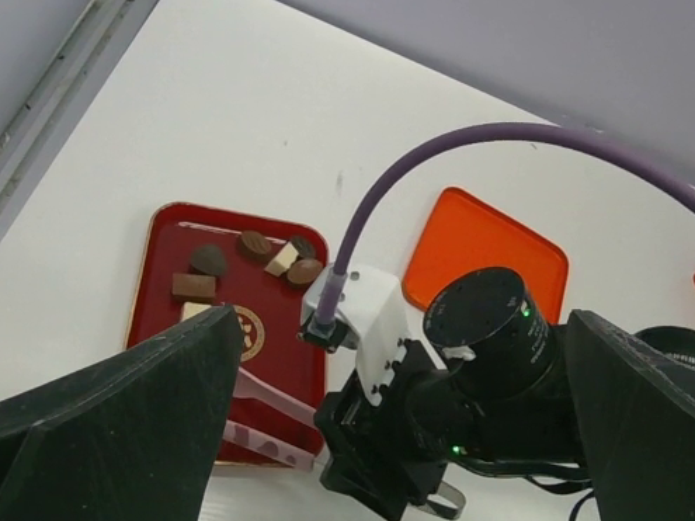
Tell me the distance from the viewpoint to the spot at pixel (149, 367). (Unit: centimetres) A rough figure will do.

About 11 cm from the camera.

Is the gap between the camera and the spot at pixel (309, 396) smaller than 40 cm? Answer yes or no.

No

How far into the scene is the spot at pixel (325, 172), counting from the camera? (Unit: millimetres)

Around 699 mm.

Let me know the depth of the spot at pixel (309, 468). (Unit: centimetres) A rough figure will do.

Close to 52 cm.

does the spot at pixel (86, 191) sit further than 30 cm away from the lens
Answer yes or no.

Yes

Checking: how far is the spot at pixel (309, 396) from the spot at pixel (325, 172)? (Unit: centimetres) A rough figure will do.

27 cm or so.

